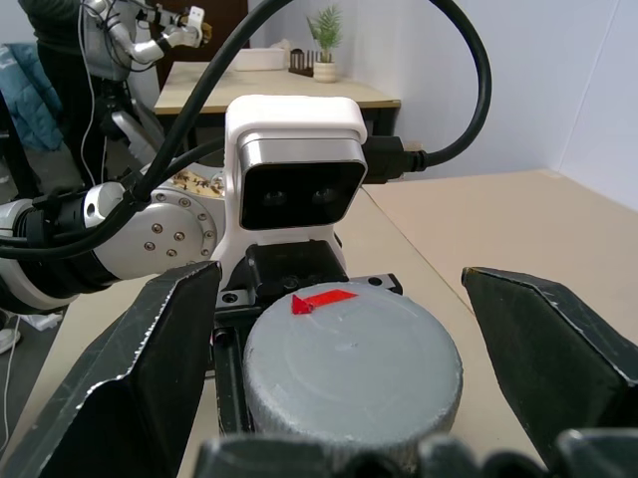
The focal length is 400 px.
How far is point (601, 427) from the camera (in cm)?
6.0
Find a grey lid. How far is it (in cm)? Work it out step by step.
Position in the image: (362, 372)
Edges: (247, 341), (460, 394)
Apparent size = √((460 − 247)² + (394 − 341)²) = 219 px
Actual size ≈ 4.5 cm
Distance from the camera = focal length × actual size / apparent size = 400 × 4.5 / 219 = 8.2 cm
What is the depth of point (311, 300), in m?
0.100
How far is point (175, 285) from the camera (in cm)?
7.7
